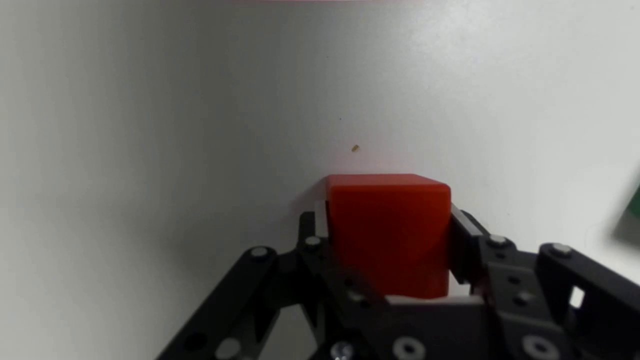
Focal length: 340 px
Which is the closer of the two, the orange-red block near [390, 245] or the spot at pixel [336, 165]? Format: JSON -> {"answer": "orange-red block near [390, 245]"}
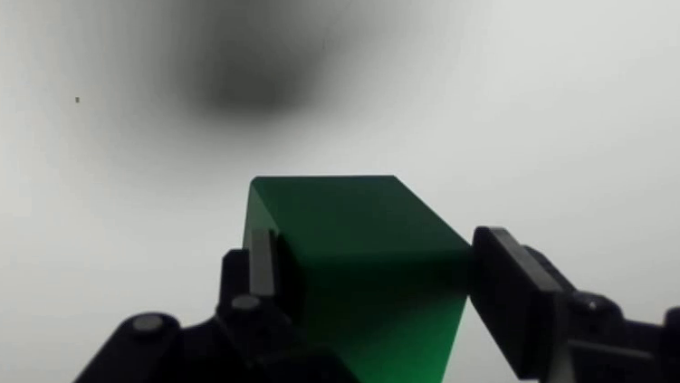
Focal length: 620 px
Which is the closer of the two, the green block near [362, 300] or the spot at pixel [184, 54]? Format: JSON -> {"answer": "green block near [362, 300]"}
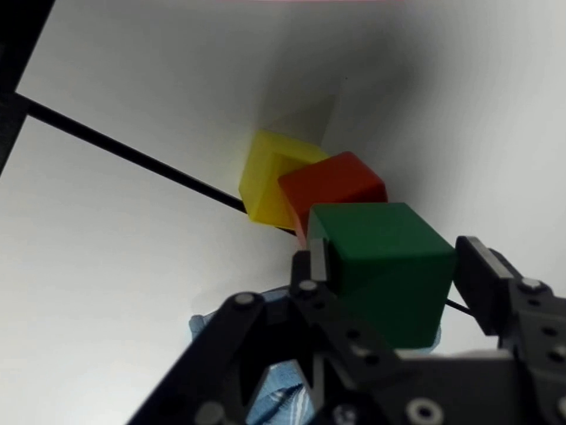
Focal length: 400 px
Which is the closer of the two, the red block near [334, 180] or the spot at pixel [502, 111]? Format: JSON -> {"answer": "red block near [334, 180]"}
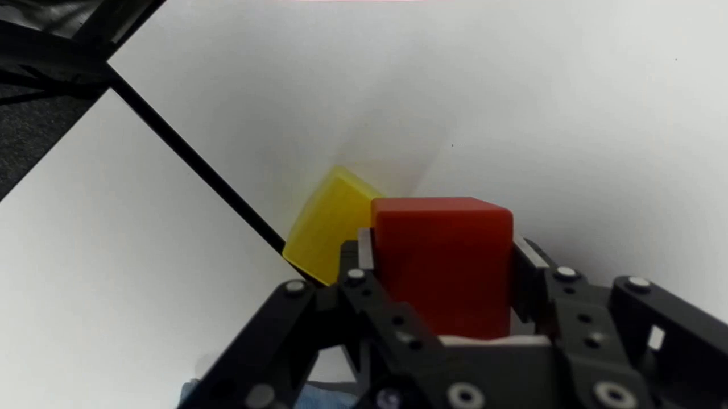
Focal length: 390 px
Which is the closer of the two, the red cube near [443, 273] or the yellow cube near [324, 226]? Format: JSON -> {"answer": "red cube"}
